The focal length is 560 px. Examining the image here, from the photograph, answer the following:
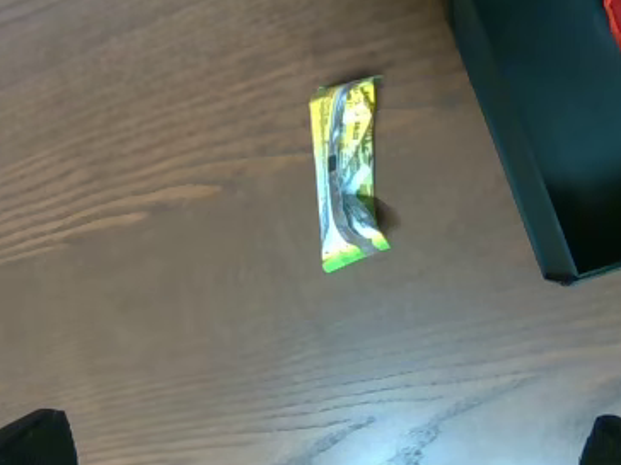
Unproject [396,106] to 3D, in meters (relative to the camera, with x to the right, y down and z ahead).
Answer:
(0.058, -0.085, 0.373)

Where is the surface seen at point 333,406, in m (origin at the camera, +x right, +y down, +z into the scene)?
(0.016, 0.118, 0.372)

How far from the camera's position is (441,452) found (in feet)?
1.156

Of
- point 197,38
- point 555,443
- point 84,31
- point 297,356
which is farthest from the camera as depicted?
point 84,31

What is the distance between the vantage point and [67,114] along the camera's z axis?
1.451 ft

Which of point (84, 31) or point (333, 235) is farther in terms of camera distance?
point (84, 31)

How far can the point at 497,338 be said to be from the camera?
34.7 centimetres

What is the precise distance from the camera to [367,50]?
38.0cm

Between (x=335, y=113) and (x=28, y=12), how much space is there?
0.944ft

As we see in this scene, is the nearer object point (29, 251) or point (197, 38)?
point (197, 38)

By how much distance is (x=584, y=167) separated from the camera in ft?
1.103

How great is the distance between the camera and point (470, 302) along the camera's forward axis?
1.157ft

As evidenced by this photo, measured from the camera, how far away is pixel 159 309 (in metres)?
0.411

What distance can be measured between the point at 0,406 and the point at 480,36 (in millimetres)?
443

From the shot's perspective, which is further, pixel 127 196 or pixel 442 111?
pixel 127 196

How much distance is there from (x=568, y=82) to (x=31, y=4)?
41.5 cm

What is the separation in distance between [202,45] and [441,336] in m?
0.270

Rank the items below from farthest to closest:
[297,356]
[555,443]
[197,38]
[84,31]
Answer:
[84,31]
[197,38]
[297,356]
[555,443]

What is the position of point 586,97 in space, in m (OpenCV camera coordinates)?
(0.170, -0.083, 0.339)

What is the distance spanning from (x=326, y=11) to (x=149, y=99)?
147 millimetres

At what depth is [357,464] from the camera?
1.201ft

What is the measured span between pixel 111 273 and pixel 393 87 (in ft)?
0.814

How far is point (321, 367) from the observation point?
37.6cm
